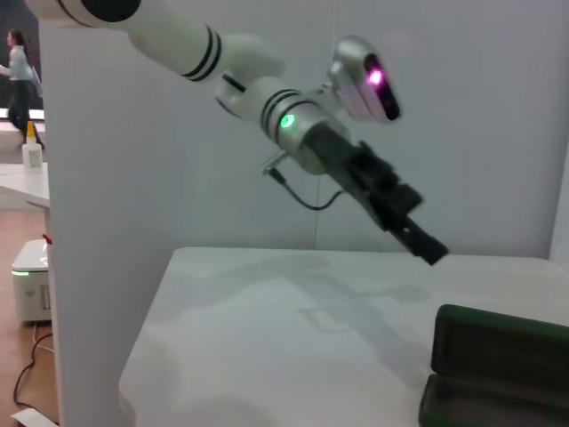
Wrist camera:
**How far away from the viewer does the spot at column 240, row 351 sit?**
It's 0.52m away.

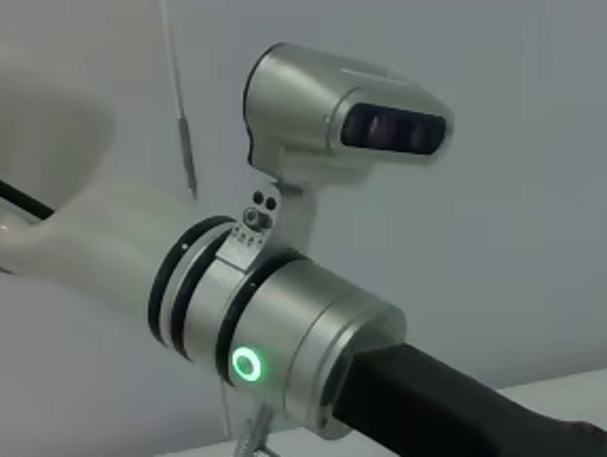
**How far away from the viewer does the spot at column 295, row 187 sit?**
It's 0.51m away.

